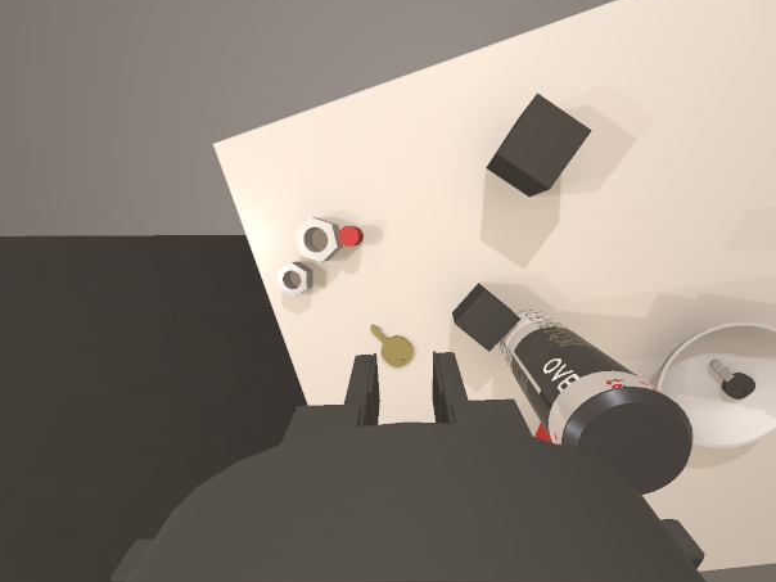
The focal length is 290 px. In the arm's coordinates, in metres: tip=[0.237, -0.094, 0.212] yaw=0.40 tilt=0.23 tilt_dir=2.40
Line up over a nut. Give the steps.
Nut: pixel (307, 239)
Spot straight below the gripper: (420, 292)
Error right in the picture ≈ -0.093 m
Error up in the picture ≈ 0.048 m
Picture right, in the arm's axes = (cos(yaw), sin(yaw)) = (cos(0.40), sin(0.40)) = (0.921, 0.389)
Picture up, in the arm's axes = (-sin(yaw), cos(yaw)) = (-0.389, 0.921)
Move = error right * picture right + error up * picture up = -0.093 * (0.921, 0.389) + 0.048 * (-0.389, 0.921) = (-0.104, 0.008) m
Target = tip + move = (0.237, -0.094) + (-0.104, 0.008) = (0.133, -0.086) m
Length of the move = sqrt((-0.104)^2 + 0.008^2) = 0.104 m
Already lined up (within 0.02 m)? 0.104 >= 0.02, so no
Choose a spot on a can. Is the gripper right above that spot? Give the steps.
Can: pixel (598, 404)
Spot straight below the gripper: (420, 292)
Error right in the picture ≈ 0.078 m
Error up in the picture ≈ -0.021 m
Picture right, in the arm's axes = (cos(yaw), sin(yaw)) = (cos(0.40), sin(0.40)) = (0.921, 0.389)
Picture up, in the arm's axes = (-sin(yaw), cos(yaw)) = (-0.389, 0.921)
Move = error right * picture right + error up * picture up = 0.078 * (0.921, 0.389) + (-0.021) * (-0.389, 0.921) = (0.080, 0.011) m
Target = tip + move = (0.237, -0.094) + (0.080, 0.011) = (0.317, -0.083) m
Length of the move = sqrt(0.080^2 + 0.011^2) = 0.081 m
Lined up (within 0.02 m)? 0.081 >= 0.02, so no
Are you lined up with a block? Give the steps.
Block: pixel (485, 317)
Spot straight below the gripper: (420, 292)
Error right in the picture ≈ 0.050 m
Error up in the picture ≈ -0.012 m
Picture right, in the arm's axes = (cos(yaw), sin(yaw)) = (cos(0.40), sin(0.40)) = (0.921, 0.389)
Picture up, in the arm's axes = (-sin(yaw), cos(yaw)) = (-0.389, 0.921)
Move = error right * picture right + error up * picture up = 0.050 * (0.921, 0.389) + (-0.012) * (-0.389, 0.921) = (0.051, 0.008) m
Target = tip + move = (0.237, -0.094) + (0.051, 0.008) = (0.288, -0.086) m
Length of the move = sqrt(0.051^2 + 0.008^2) = 0.052 m
Lined up (within 0.02 m)? 0.052 >= 0.02, so no
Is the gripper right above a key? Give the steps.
Key: pixel (393, 348)
Spot straight below the gripper: (420, 292)
Error right in the picture ≈ -0.025 m
Error up in the picture ≈ -0.050 m
Picture right, in the arm's axes = (cos(yaw), sin(yaw)) = (cos(0.40), sin(0.40)) = (0.921, 0.389)
Picture up, in the arm's axes = (-sin(yaw), cos(yaw)) = (-0.389, 0.921)
Move = error right * picture right + error up * picture up = -0.025 * (0.921, 0.389) + (-0.050) * (-0.389, 0.921) = (-0.004, -0.056) m
Target = tip + move = (0.237, -0.094) + (-0.004, -0.056) = (0.233, -0.150) m
Length of the move = sqrt((-0.004)^2 + (-0.056)^2) = 0.056 m
Lined up (within 0.02 m)? 0.056 >= 0.02, so no
